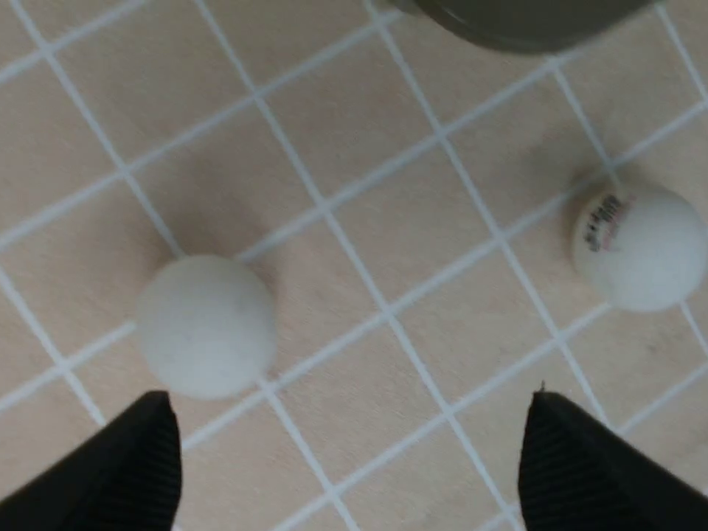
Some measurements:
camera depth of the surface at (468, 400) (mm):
227
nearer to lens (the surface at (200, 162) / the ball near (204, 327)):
ball near (204, 327)
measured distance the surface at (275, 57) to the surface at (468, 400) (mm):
130
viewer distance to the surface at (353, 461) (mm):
218
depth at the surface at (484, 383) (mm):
228
